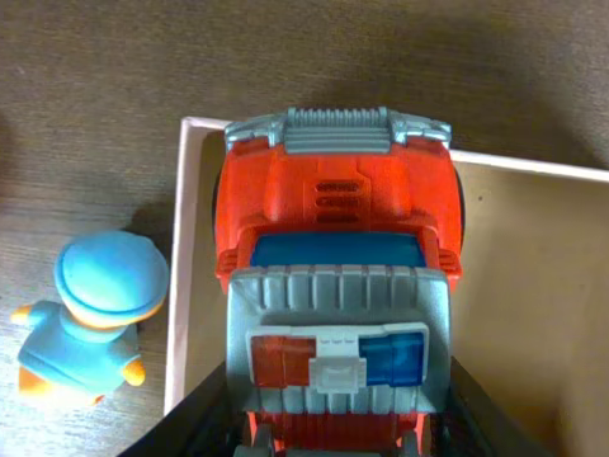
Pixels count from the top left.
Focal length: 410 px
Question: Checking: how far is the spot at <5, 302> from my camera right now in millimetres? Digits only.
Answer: 268

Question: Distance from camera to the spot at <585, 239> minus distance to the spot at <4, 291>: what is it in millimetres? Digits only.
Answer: -58

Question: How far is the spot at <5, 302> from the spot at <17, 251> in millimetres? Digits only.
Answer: 36

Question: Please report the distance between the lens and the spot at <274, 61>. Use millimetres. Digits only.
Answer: 216

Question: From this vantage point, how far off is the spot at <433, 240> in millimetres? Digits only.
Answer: 84

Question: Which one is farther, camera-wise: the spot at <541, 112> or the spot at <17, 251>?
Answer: spot at <17, 251>

